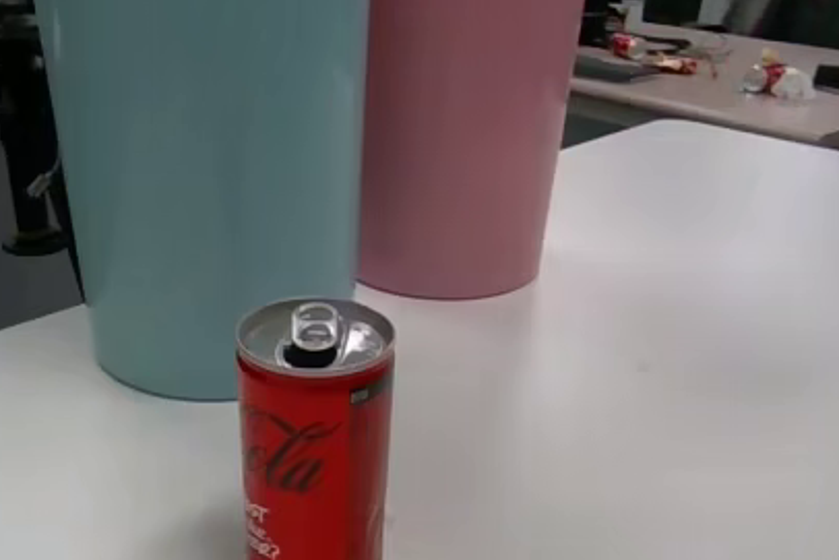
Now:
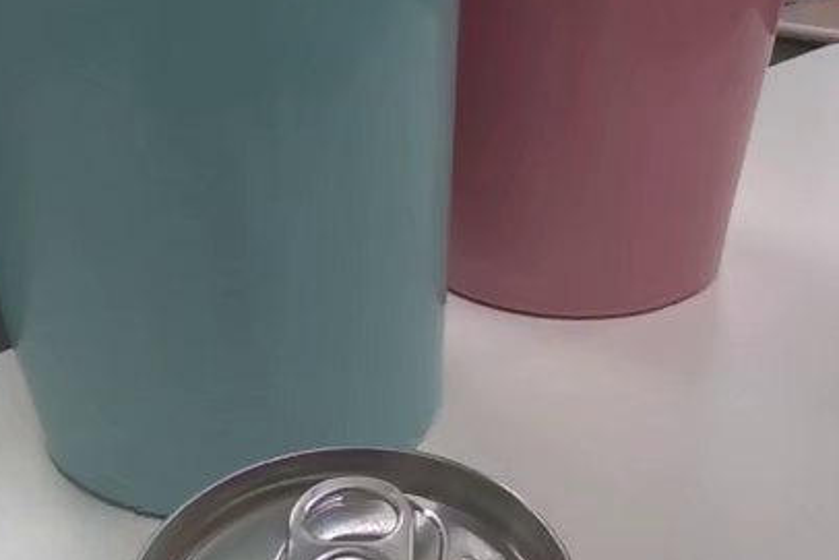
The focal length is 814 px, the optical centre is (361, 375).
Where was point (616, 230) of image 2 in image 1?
[465, 240]
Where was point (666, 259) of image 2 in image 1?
[499, 261]
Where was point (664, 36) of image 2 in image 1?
[490, 121]
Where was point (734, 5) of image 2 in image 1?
[532, 104]
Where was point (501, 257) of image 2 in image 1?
[392, 256]
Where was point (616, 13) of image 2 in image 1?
[461, 106]
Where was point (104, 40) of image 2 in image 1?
[183, 119]
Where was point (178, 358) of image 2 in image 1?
[202, 294]
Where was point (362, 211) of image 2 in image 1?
[309, 214]
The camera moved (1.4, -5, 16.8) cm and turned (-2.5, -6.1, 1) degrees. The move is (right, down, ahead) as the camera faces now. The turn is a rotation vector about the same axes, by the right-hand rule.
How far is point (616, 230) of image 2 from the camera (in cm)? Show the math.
In image 1: (465, 240)
Lens distortion: small
Corrected for the turn = (465, 240) rotated by (2.5, 6.1, -1) degrees = (553, 198)
Parallax in x = 553 - 616 = -63 px
Pixels from centre = 553 - 361 = 192 px
Depth = (focal length * move right - pixels from centre * move ahead) / parallax = (814 * 1.4 - 192 * 16.8) / (-63) = (1139.6 - 3225.6) / (-63) = -2086 / (-63) = 33.1 cm
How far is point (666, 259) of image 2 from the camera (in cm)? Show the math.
In image 1: (499, 261)
Lens distortion: small
Corrected for the turn = (499, 261) rotated by (2.5, 6.1, -1) degrees = (589, 218)
Parallax in x = 589 - 666 = -77 px
Pixels from centre = 589 - 361 = 228 px
Depth = (focal length * move right - pixels from centre * move ahead) / parallax = (814 * 1.4 - 228 * 16.8) / (-77) = (1139.6 - 3830.4) / (-77) = -2690.8 / (-77) = 34.9 cm
